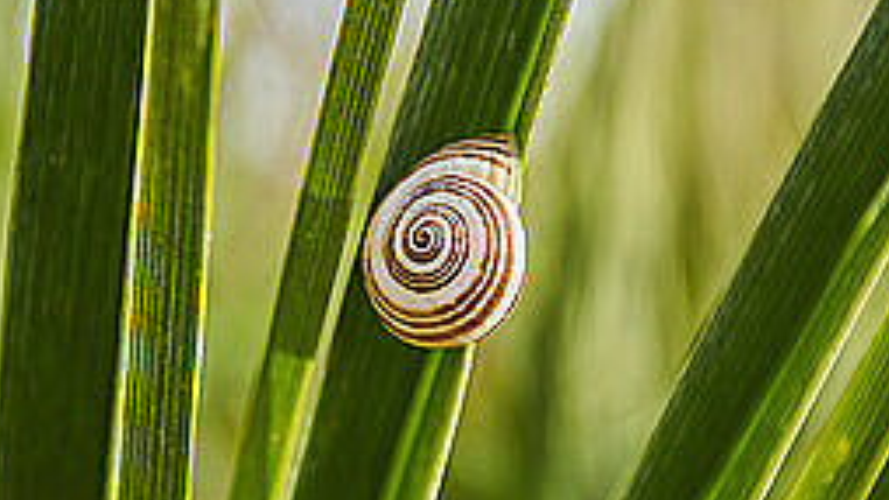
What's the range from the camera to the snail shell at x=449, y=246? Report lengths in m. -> about 0.160 meters
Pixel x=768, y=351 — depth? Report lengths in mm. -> about 142 millimeters
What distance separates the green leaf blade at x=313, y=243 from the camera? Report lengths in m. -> about 0.149 meters
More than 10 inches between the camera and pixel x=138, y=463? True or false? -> false
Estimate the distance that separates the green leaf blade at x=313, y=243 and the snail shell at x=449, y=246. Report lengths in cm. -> about 1.5 centimeters
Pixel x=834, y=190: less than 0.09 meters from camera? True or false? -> false
